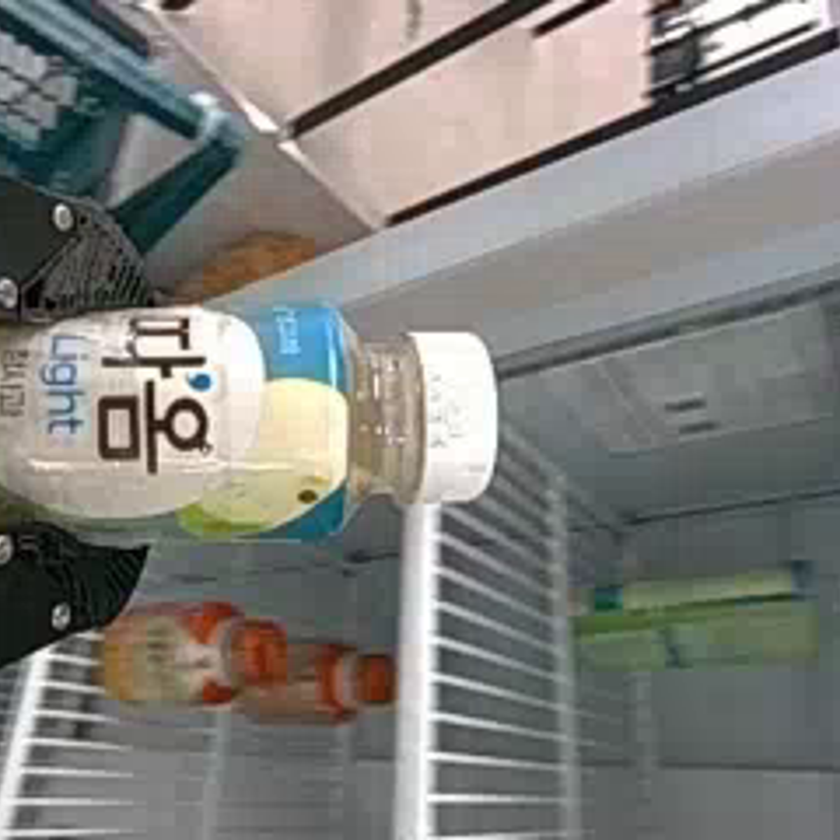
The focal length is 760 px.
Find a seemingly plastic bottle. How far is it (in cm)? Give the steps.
Pixel: (341, 680)
Edge pixels: (316, 642), (316, 722)
Size in pixels = 722 − 642 = 80 px
True size ≈ 6.3 cm
Distance from the camera = focal length × true size ÷ size in pixels = 760 × 6.3 ÷ 80 = 59.9 cm
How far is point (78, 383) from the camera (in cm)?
14.6
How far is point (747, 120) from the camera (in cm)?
28.4
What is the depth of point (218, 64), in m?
1.165
